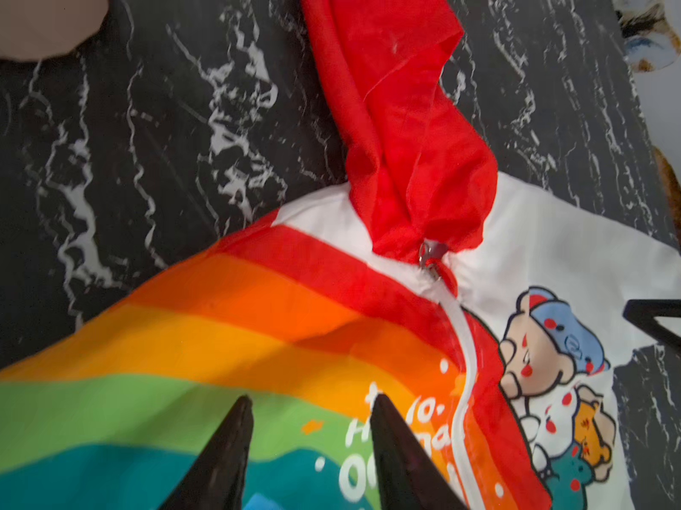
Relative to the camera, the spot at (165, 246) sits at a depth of 18.2 cm.
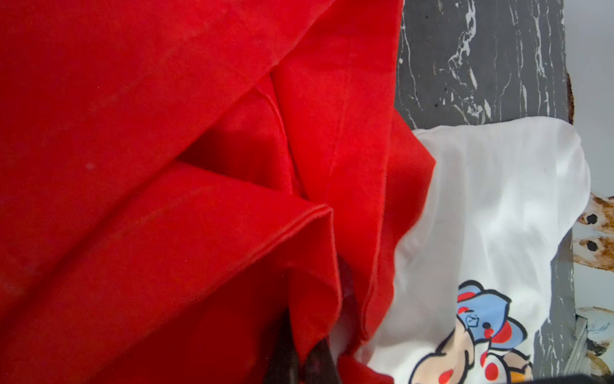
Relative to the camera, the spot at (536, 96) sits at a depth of 27.7 cm.
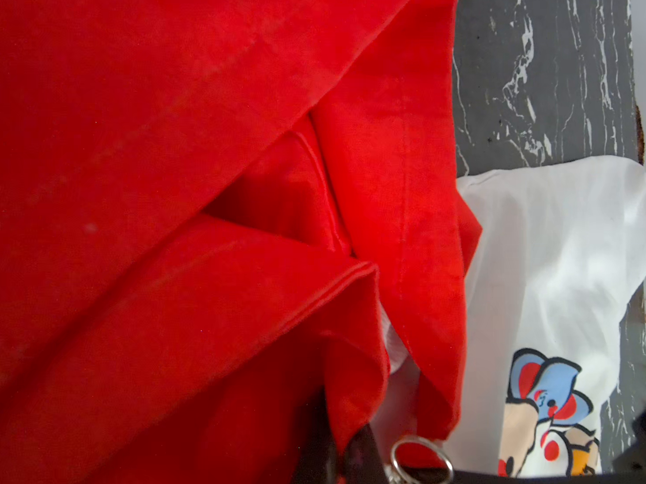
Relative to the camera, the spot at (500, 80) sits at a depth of 17.7 cm.
